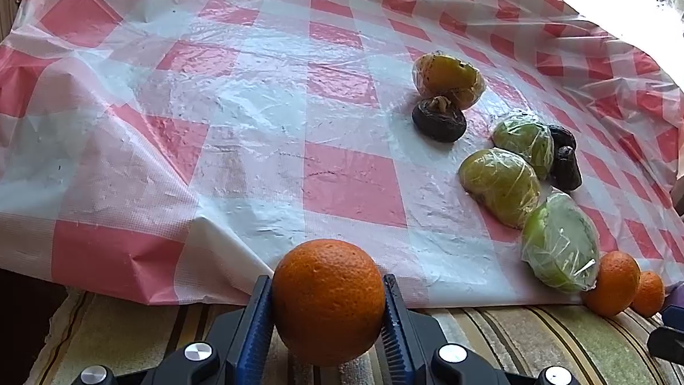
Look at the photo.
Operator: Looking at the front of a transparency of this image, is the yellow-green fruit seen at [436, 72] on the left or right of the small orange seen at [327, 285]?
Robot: Right
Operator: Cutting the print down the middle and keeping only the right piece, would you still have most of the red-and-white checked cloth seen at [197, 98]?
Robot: No
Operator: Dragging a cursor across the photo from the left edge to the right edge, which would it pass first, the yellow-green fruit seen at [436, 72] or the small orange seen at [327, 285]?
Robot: The small orange
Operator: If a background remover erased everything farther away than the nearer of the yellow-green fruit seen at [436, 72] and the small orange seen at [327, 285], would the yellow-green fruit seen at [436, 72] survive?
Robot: No
